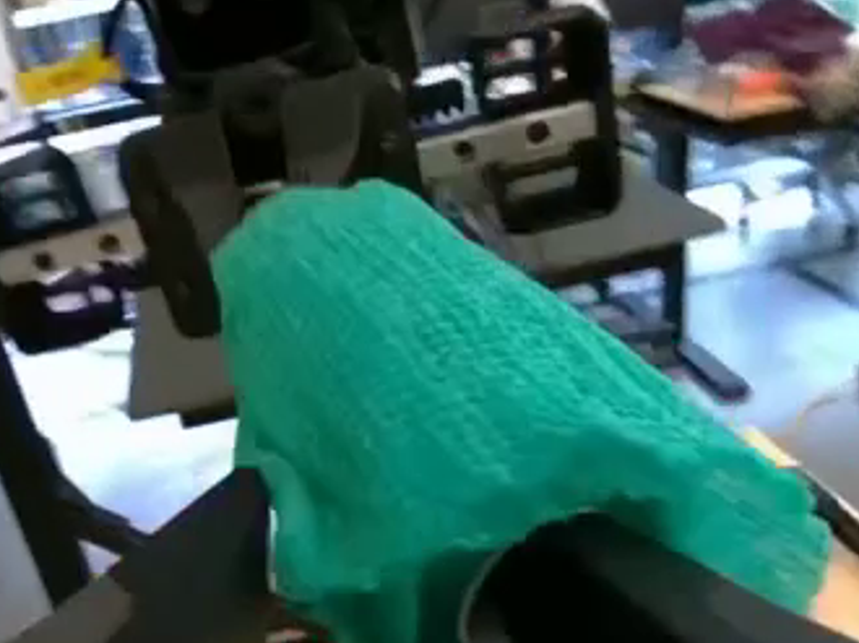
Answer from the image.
My fingers need to get to the cloth located at [456, 420]. Left or right, up or down, forward or back, by how much each? Use centimeters.
0.5 cm right, 1.6 cm up, 1.2 cm back

